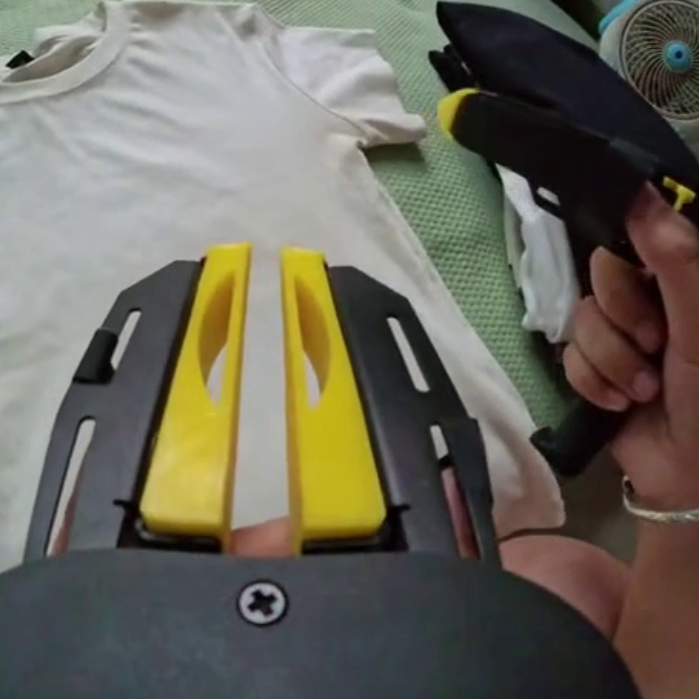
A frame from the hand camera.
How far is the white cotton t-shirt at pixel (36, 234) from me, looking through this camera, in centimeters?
25.3 cm

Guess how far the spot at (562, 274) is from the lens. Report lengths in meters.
0.347 m

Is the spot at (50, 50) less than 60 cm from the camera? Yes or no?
yes

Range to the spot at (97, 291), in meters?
0.266 m

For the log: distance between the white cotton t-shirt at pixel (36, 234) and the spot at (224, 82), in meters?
0.232 m

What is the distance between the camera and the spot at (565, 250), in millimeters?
337 mm

